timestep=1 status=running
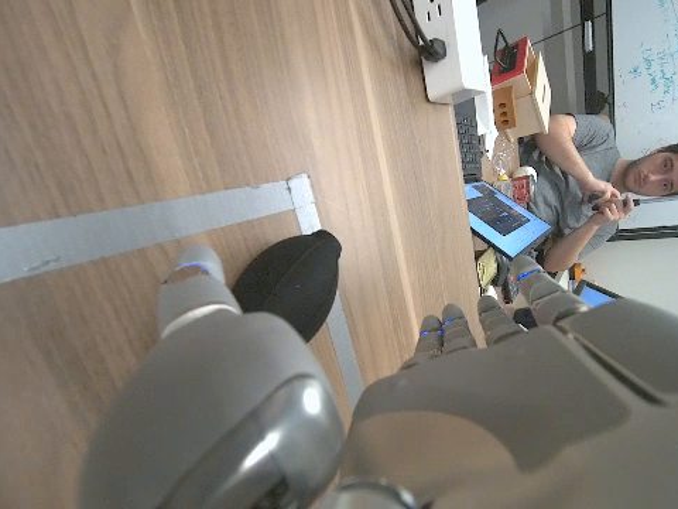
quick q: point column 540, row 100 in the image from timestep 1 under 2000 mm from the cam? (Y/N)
Y
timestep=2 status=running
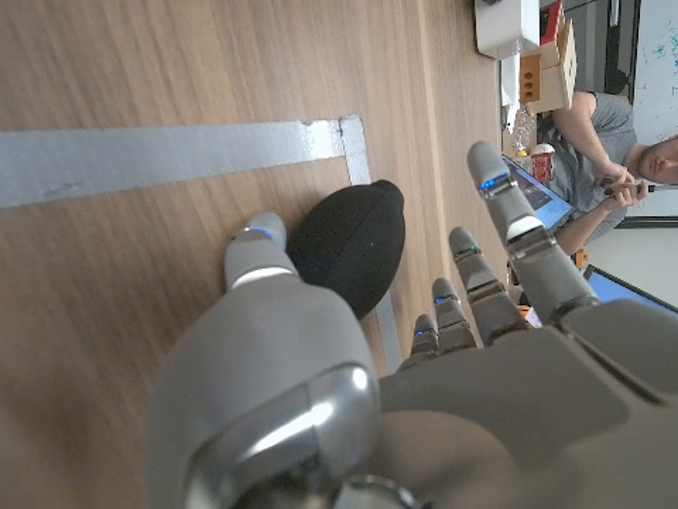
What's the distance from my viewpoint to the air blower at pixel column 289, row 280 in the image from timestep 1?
Approximately 169 mm
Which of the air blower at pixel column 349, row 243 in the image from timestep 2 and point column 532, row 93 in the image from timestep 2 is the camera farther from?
Point column 532, row 93 in the image from timestep 2
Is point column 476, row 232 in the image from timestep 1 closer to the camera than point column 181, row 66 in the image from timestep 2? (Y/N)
N
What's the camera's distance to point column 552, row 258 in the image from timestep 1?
Approximately 1273 mm
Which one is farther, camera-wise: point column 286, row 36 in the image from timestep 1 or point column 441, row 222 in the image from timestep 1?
Point column 441, row 222 in the image from timestep 1
